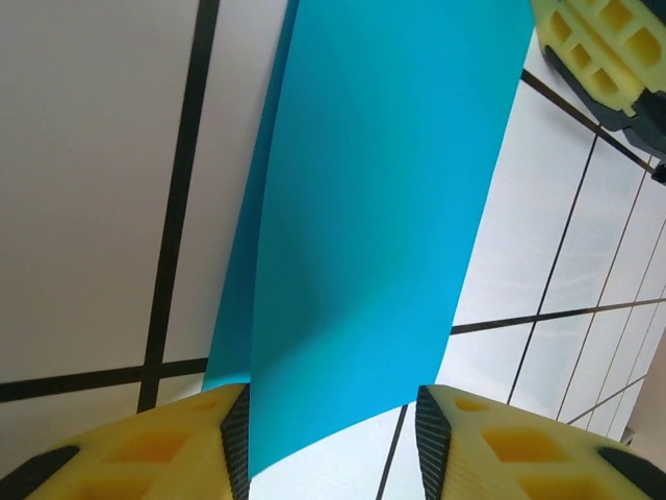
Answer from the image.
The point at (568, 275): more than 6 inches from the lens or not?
yes
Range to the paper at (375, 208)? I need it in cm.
11.9 centimetres
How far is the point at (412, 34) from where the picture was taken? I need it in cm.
10.9 centimetres
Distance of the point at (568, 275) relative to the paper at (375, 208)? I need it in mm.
172 millimetres
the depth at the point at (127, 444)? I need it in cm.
6.8 centimetres
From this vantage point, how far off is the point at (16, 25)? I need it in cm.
6.1 centimetres
